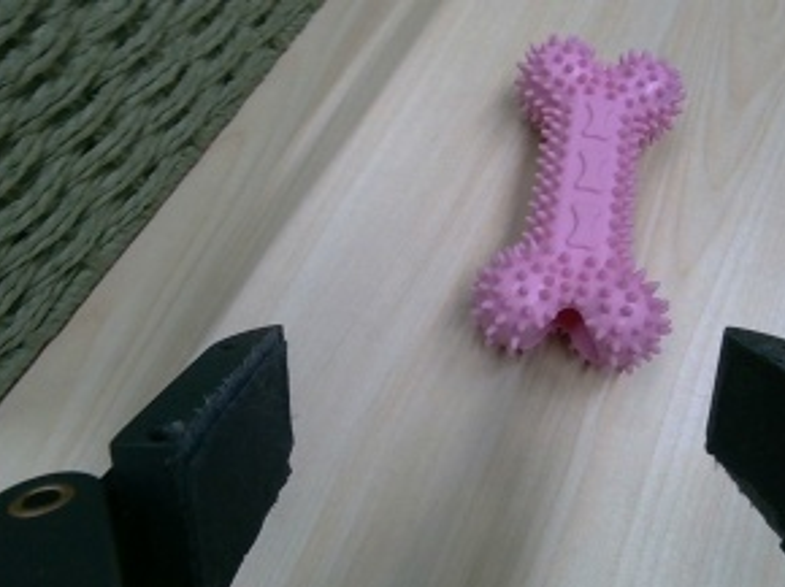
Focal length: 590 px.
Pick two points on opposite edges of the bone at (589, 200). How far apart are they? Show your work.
Actual size ≈ 9.5 cm
Edges: (565, 340), (613, 65)
Size in the image = √((613 - 565)² + (340 - 65)²) = 279 px
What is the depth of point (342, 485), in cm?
17.5
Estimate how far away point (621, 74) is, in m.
0.20
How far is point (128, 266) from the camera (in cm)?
19.6
